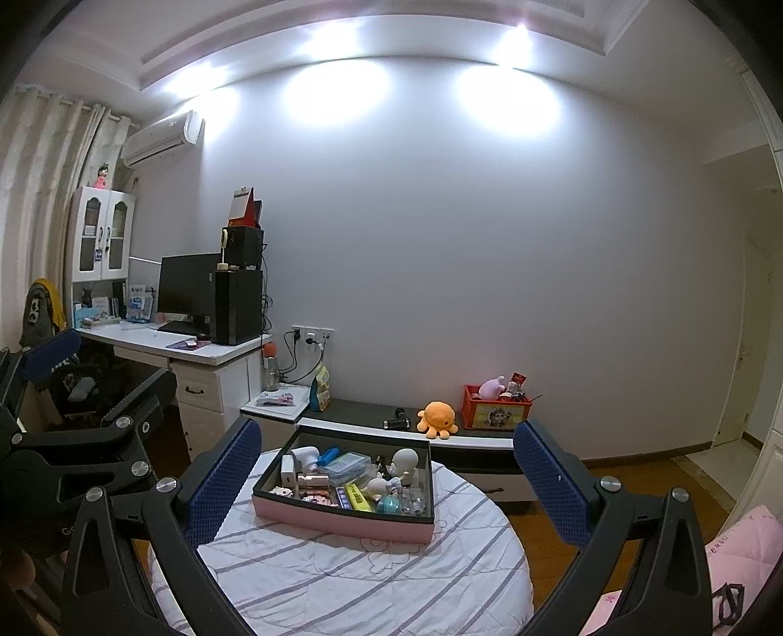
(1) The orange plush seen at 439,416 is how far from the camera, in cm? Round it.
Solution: 132 cm
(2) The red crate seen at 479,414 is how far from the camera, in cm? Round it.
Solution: 138 cm
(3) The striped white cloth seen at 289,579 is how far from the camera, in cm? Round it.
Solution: 28 cm
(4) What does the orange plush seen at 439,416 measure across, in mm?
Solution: 152 mm
